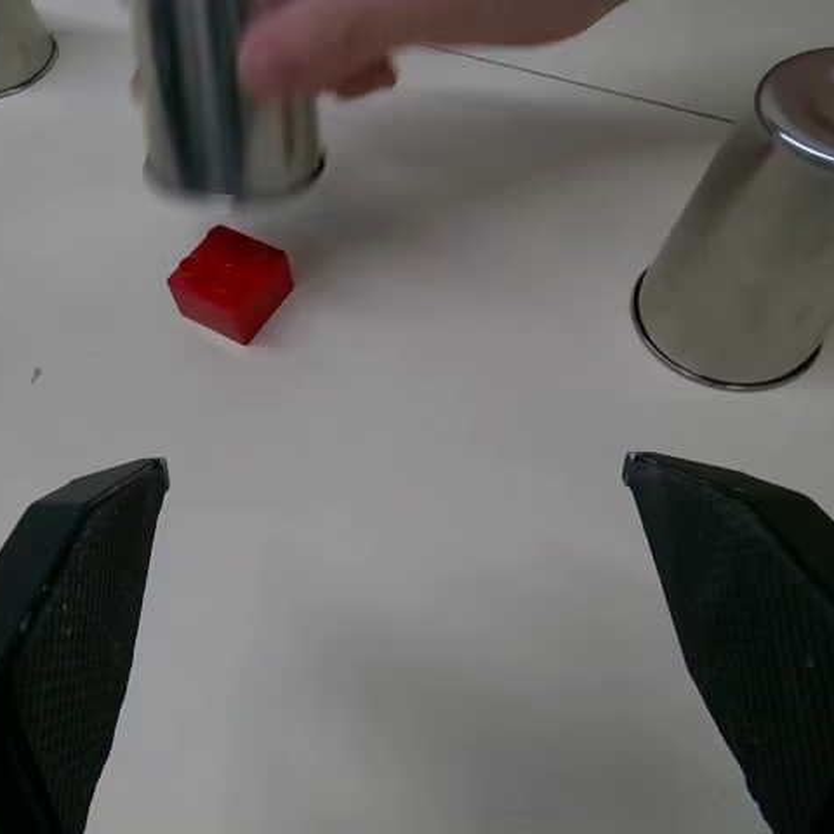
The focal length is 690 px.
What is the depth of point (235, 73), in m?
0.190
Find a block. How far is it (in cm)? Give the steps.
Location: (235, 278)
Edge pixels: (200, 322), (263, 243)
Span in the image = sqrt((263 - 200)^2 + (322 - 243)^2) = 101 px
Real span: about 3.6 cm
Depth = focal length * real span / span in the image = 690 * 3.6 / 101 = 24.6 cm
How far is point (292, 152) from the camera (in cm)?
21.7
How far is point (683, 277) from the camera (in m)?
0.218
